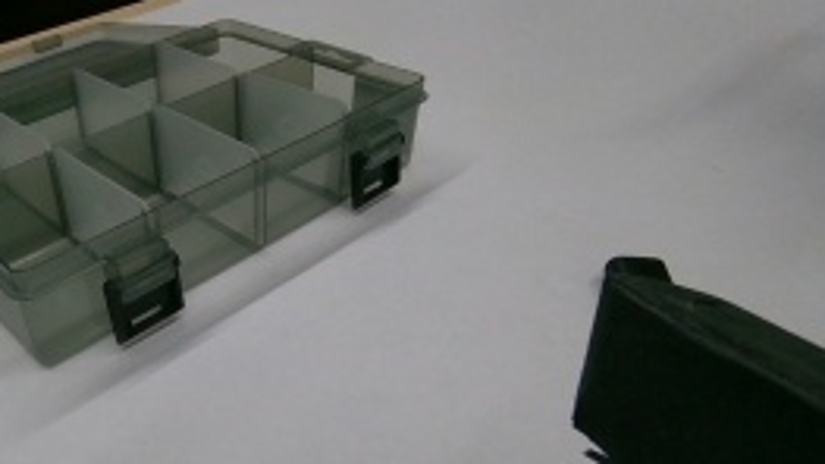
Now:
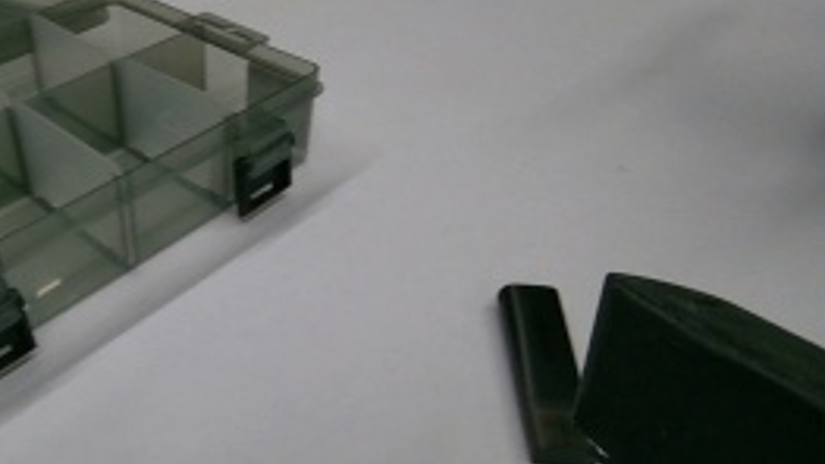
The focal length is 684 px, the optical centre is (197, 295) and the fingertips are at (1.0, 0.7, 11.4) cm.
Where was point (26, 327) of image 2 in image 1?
[178, 287]
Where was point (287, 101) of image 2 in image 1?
[395, 105]
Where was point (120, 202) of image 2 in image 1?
[257, 182]
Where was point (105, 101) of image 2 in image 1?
[227, 112]
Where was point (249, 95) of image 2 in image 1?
[356, 106]
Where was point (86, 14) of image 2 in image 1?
[201, 44]
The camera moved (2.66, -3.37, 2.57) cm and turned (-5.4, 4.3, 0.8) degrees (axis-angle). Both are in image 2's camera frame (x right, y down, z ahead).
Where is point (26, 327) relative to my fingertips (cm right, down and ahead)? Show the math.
Match in image 1: (178, 287)
Lens distortion: small
Without the rotation = (178, 287) rotated by (5.4, -4.3, -0.8) degrees = (126, 223)
Shift in y = 223 − 327 = -104 px
Pixels from centre = 223 − 295 = -72 px
Depth = (focal length × move down − pixels from centre × move ahead) / shift = (684 × (-3.37) − (-72) × 2.57) / (-104) = (-2305.08 − (-185.04)) / (-104) = -2120.04 / (-104) = 20.4 cm
Right of the camera = (x − centre x) × depth / focal length = (26 − 197) × 20.4 / 684 = -5.1 cm
Down from the camera = (y − centre y) × depth / focal length = (327 − 295) × 20.4 / 684 = 1.0 cm
From the fingertips = (right, down, depth) − fingertips = (-5.1, 1.0, 20.4) − (1.0, 0.7, 11.4) = (-6.1, 0.3, 9.0) cm
Between the fingers? no
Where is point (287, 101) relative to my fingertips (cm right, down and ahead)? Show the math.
Match in image 1: (395, 105)
Lens distortion: small
Without the rotation = (395, 105) rotated by (5.4, -4.3, -0.8) degrees = (343, 35)
Shift in y = 35 − 101 = -66 px
Pixels from centre = 35 − 295 = -260 px
Depth = (focal length × move down − pixels from centre × move ahead) / shift = (684 × (-3.37) − (-260) × 2.57) / (-66) = (-2305.08 − (-668.2)) / (-66) = -1636.88 / (-66) = 24.8 cm
Right of the camera = (x − centre x) × depth / focal length = (287 − 197) × 24.8 / 684 = 3.3 cm
Down from the camera = (y − centre y) × depth / focal length = (101 − 295) × 24.8 / 684 = -7.0 cm
From the fingertips = (right, down, depth) − fingertips = (3.3, -7.0, 24.8) − (1.0, 0.7, 11.4) = (2.3, -7.7, 13.4) cm
Between the fingers? no
